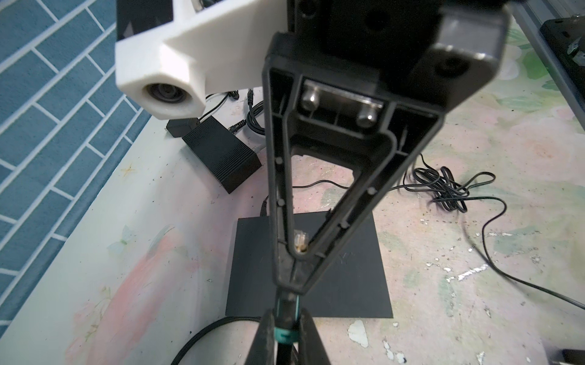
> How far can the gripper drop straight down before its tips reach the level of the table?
I'd estimate 13.9 cm.
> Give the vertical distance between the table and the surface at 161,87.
Its height is 20.2 cm.
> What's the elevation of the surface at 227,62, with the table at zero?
It's 19.9 cm up.
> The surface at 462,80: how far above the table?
Its height is 20.4 cm.
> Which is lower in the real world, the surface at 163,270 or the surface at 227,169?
It's the surface at 163,270.
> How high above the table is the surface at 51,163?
Its height is 6.7 cm.
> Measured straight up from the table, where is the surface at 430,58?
Its height is 21.0 cm.
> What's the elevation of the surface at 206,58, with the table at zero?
It's 20.3 cm up.
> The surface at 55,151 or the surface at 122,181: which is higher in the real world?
The surface at 55,151 is higher.
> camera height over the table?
The camera is at 24.3 cm.
